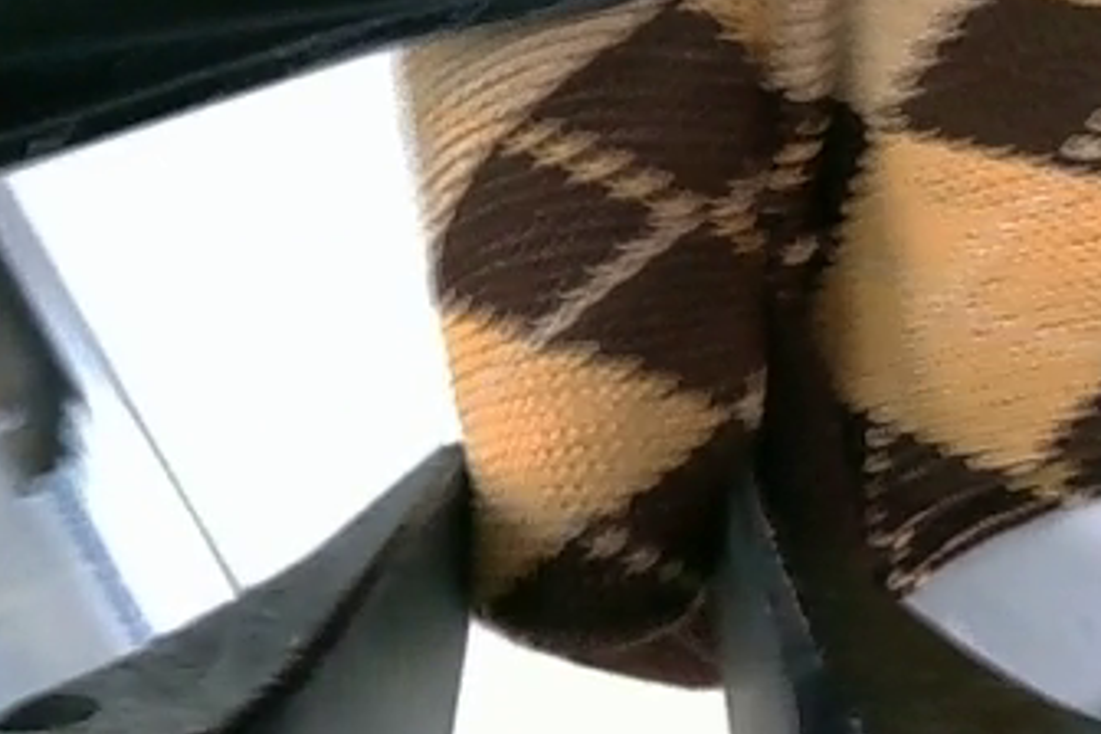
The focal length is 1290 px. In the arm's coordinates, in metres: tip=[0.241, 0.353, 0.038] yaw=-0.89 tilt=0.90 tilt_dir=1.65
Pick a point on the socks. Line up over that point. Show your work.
Socks: at (683, 427)
Spot straight below the gripper: (730, 416)
Gap right in the picture ≈ 0.021 m, after correcting for the viewing angle (in raw pixels, the point is left of the landing spot)
Gap up in the picture ≈ 0.018 m
Picture right, in the arm's axes = (cos(yaw), sin(yaw)) = (cos(-0.89), sin(-0.89)) = (0.629, -0.777)
Picture up, in the arm's axes = (-sin(yaw), cos(yaw)) = (0.777, 0.629)
Move = gap right × picture right + gap up × picture up = 0.021 × (0.629, -0.777) + 0.018 × (0.777, 0.629) = (0.027, -0.005) m
New position = tip + move = (0.241, 0.353) + (0.027, -0.005) = (0.268, 0.348) m
Distance to move = √(0.027² + (-0.005)²) = 0.027 m
Lined up to begin with (within 0.02 m)? 0.027 ≥ 0.02, so no
